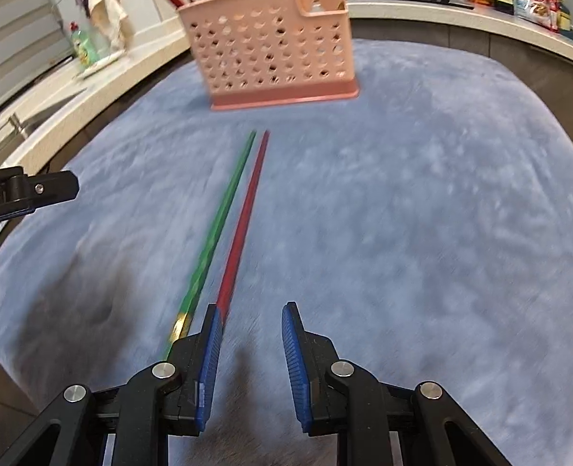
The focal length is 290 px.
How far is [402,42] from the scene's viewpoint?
0.460 m

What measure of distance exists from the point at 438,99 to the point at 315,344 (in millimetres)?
328

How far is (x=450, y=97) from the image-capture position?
11.60 inches

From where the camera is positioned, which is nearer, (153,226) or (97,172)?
(153,226)

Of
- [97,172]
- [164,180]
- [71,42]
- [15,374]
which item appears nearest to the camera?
[15,374]

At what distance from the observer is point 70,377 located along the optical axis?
146mm

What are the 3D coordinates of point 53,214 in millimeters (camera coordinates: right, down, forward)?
(-276, -24, 274)

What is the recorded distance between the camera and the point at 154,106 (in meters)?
0.414

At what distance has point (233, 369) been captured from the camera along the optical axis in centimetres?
14.5

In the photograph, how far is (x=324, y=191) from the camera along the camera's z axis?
222 millimetres

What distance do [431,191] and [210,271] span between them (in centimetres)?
17.0

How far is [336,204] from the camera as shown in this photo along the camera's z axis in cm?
21.1

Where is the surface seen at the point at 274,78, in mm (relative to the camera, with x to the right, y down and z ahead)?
(-10, -178, 311)

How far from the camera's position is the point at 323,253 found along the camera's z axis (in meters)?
0.186

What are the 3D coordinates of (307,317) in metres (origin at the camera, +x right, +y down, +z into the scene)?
(0.012, 0.047, 0.160)

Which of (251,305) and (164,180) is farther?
(164,180)

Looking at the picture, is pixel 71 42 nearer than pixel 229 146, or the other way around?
pixel 229 146

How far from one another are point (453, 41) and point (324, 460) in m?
0.855

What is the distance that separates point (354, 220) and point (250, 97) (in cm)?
21.9

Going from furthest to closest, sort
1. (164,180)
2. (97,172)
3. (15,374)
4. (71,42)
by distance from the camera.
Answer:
(71,42) > (97,172) > (164,180) > (15,374)

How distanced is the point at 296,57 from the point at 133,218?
236mm

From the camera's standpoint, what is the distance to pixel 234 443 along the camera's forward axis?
0.387 ft

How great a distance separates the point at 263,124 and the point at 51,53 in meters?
1.097
